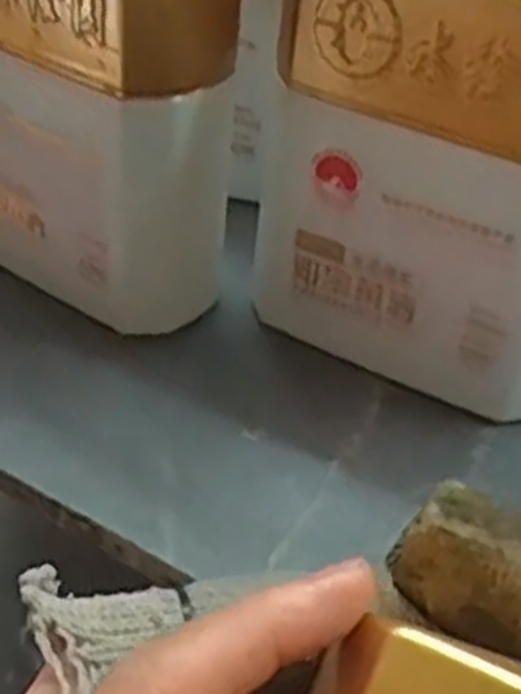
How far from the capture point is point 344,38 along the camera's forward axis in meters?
0.285

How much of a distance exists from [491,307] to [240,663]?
0.575 ft

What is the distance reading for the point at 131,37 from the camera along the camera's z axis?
0.925 ft

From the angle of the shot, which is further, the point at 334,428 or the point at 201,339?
the point at 201,339

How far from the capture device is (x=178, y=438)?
0.327 m

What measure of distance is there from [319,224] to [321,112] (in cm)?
3.8

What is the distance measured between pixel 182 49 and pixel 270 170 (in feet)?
0.198

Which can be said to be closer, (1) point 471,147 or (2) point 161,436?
(1) point 471,147

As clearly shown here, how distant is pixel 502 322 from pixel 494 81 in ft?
0.240

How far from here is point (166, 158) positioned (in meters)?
0.304

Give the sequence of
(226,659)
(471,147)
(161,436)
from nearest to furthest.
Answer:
(226,659)
(471,147)
(161,436)

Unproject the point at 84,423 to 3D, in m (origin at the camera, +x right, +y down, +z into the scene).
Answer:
(-0.059, 0.025, 0.331)

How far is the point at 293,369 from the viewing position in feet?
1.145

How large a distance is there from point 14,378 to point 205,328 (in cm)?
7.0

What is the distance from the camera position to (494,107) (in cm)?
27.7

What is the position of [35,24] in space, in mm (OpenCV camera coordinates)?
(-67, -95, 296)

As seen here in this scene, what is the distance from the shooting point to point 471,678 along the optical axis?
16.0cm

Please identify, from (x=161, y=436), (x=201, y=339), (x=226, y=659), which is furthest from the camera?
(x=201, y=339)

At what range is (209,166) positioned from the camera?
12.84 inches

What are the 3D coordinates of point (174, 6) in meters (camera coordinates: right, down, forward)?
(-0.024, -0.096, 0.283)

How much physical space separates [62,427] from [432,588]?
0.537 ft

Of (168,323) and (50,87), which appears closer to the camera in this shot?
(50,87)

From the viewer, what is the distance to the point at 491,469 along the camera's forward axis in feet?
1.050
